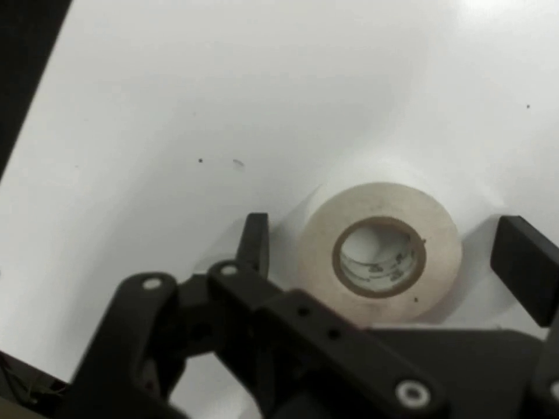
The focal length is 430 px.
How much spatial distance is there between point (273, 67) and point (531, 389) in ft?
0.377

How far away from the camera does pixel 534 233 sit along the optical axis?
0.137m

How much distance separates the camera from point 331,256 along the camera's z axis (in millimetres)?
139

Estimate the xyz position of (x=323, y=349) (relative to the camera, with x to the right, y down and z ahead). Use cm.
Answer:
(0.8, 2.6, 7.9)

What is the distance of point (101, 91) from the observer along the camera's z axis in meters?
0.152

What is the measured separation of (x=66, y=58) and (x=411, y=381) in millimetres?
148

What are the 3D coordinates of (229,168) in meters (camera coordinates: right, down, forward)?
(-0.018, -0.015, 0.156)

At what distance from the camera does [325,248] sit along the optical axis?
0.453 ft

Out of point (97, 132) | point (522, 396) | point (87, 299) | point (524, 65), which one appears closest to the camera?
point (522, 396)

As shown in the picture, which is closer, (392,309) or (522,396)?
(522,396)

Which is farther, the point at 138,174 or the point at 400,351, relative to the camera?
the point at 138,174

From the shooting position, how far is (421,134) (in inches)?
5.69

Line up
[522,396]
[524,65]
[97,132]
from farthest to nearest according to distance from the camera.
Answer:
[97,132], [524,65], [522,396]

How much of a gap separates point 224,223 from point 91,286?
0.065m

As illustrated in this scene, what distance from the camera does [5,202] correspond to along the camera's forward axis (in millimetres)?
174

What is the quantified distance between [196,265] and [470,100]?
0.118m

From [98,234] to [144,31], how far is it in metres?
0.080

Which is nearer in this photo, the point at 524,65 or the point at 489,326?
the point at 524,65

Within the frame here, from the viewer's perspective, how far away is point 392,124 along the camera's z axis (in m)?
0.144

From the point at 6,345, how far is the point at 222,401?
101 mm

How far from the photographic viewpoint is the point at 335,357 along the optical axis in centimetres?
7.6

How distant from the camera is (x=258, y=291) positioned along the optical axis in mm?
104

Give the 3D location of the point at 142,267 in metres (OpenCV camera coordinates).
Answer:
(-0.055, 0.024, 0.176)
